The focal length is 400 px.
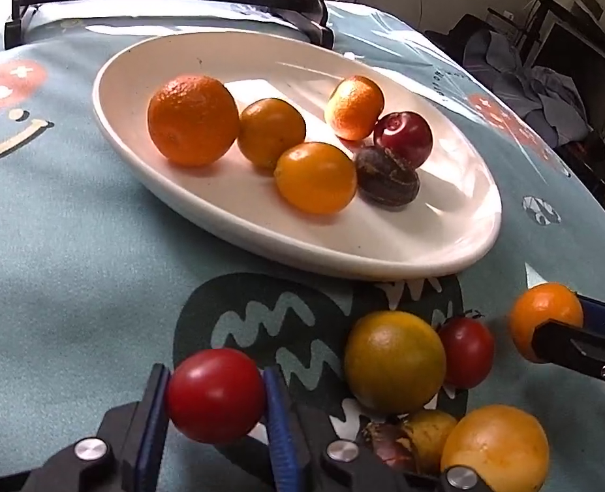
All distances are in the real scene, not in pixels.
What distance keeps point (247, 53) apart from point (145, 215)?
196mm

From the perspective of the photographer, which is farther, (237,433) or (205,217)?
(205,217)

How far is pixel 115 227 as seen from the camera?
0.161 m

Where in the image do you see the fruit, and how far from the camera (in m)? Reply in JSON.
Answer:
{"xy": [545, 318], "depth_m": 0.159}

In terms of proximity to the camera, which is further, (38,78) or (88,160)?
(38,78)

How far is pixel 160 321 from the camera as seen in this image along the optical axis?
140 millimetres

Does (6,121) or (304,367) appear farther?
(6,121)

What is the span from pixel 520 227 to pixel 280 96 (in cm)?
20.9

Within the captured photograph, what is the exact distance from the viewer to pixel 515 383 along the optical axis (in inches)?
7.22

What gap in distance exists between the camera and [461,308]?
198 millimetres

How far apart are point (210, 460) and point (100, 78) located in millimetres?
193

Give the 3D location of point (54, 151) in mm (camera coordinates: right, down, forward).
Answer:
(-130, -53, 181)

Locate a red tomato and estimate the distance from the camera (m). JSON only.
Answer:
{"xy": [215, 394], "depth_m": 0.098}

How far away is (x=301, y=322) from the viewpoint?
0.514 feet

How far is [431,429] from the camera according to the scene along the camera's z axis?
126 millimetres

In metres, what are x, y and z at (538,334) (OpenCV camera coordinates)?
(0.107, 0.036, 0.154)

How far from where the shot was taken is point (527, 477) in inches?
3.72

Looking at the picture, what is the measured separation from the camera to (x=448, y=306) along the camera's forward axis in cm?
19.3
